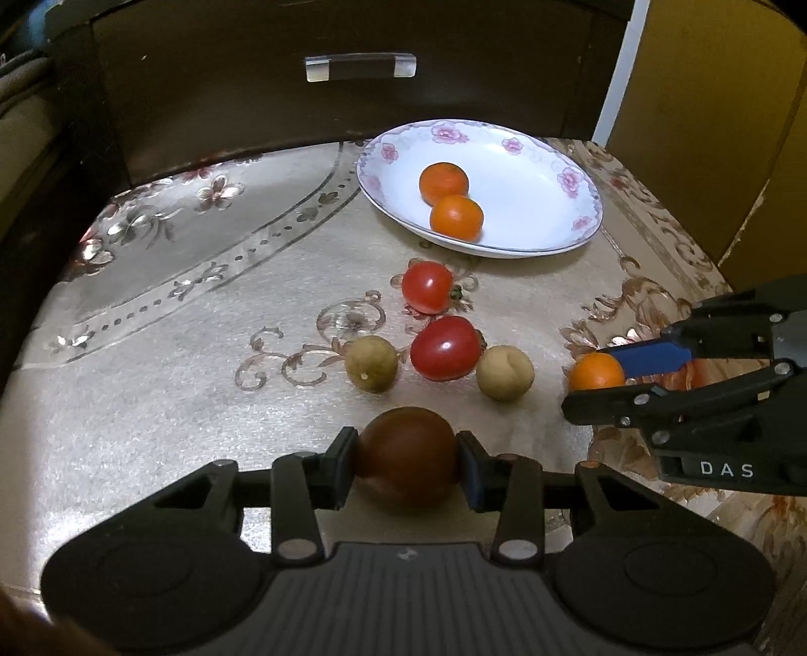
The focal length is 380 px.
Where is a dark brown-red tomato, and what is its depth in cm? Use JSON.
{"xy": [407, 454], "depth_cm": 12.1}
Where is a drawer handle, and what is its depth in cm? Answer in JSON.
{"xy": [361, 66], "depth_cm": 23.3}
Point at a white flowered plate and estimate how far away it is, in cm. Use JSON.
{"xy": [530, 202], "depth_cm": 26.7}
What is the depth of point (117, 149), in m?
0.22
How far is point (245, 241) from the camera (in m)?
0.23
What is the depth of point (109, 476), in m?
0.14
